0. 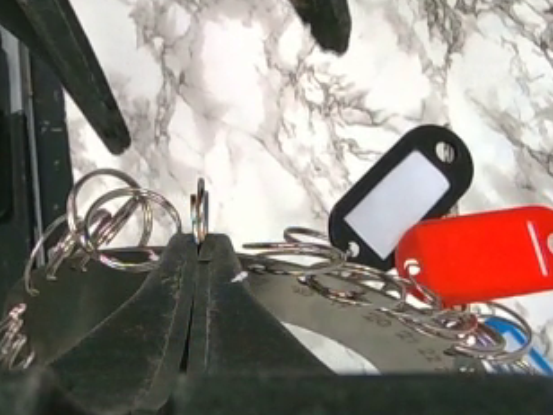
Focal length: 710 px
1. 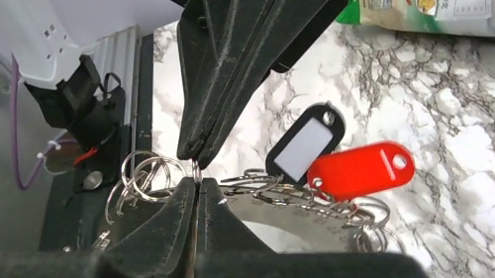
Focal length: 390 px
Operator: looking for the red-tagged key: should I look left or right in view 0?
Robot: Right
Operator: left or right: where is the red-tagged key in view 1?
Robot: Right
